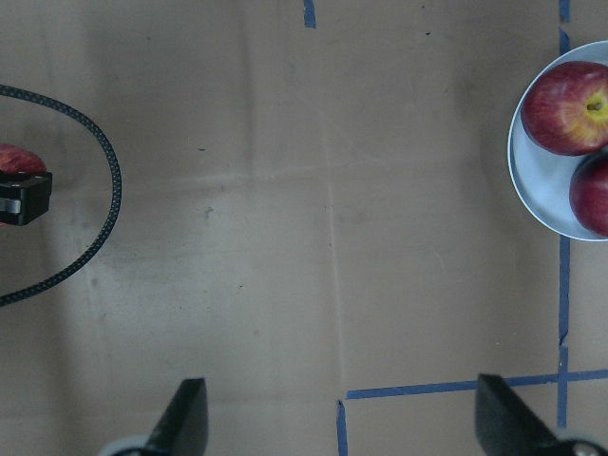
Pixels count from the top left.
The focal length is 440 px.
> Depth reading at the surface at (107, 190), in meters? A rough figure will do.
~0.44 meters.
> Roughly how far is the surface at (101, 159) from the surface at (369, 38) in the actual scene, in meters? A rough figure will do.
~0.28 meters.
> Under 0.8 meters from the camera, the surface at (101, 159)? Write 1 for yes and 0 for no.
1
> For this image, determine the depth of the surface at (446, 423). I need it in meters. A rough figure will do.
~0.48 meters.
> How far is the surface at (446, 423) from the surface at (107, 190), in meters? A rough figure will do.
~0.43 meters.
